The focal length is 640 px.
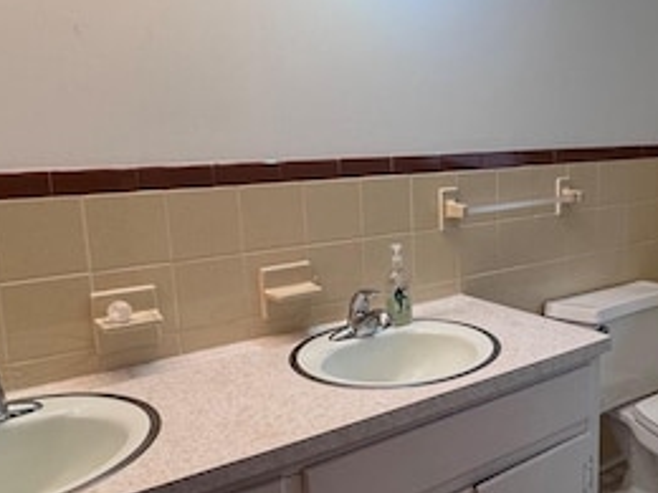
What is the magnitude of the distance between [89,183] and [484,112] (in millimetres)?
1018

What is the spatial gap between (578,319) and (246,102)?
1116 millimetres

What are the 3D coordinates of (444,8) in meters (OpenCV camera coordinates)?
(0.32, -0.63, 1.65)

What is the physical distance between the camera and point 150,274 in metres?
1.39

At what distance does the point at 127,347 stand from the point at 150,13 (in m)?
0.66

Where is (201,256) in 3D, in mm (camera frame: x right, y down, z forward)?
(-251, 22, 1432)

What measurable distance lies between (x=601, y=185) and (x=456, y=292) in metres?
0.69

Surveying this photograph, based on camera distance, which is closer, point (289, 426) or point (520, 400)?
point (289, 426)

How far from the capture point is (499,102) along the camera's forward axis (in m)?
1.78

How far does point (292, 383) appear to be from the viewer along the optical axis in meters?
1.25

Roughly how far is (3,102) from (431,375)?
1005mm

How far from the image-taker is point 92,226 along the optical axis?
1.34 m

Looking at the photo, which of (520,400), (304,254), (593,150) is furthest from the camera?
(593,150)

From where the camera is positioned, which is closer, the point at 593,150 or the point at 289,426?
the point at 289,426

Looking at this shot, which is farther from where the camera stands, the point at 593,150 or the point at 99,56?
the point at 593,150

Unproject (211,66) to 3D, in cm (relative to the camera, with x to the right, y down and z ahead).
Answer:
(-23, -38, 142)

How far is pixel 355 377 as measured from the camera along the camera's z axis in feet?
4.78

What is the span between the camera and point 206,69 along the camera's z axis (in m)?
1.42

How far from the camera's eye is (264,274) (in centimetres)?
149

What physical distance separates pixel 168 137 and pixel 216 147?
0.10 m

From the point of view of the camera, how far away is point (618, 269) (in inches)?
82.1

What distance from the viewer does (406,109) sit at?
5.36ft

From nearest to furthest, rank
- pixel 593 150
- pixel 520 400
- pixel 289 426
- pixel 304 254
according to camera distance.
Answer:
1. pixel 289 426
2. pixel 520 400
3. pixel 304 254
4. pixel 593 150
